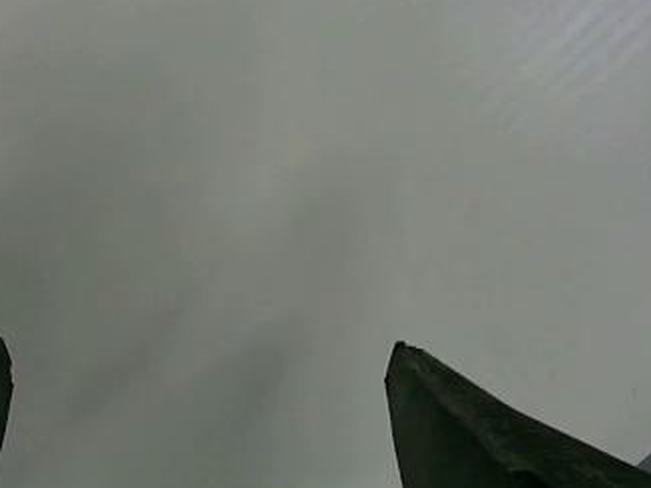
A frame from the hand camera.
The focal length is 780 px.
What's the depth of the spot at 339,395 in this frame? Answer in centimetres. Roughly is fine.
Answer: About 22 centimetres from the camera.
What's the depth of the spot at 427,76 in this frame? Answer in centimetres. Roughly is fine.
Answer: About 19 centimetres from the camera.
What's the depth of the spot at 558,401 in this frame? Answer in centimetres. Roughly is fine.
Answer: About 23 centimetres from the camera.
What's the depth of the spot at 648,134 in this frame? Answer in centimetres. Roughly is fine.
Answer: About 21 centimetres from the camera.
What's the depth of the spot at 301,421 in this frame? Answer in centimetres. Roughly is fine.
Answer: About 22 centimetres from the camera.
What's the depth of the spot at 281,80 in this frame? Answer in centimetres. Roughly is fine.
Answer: About 19 centimetres from the camera.
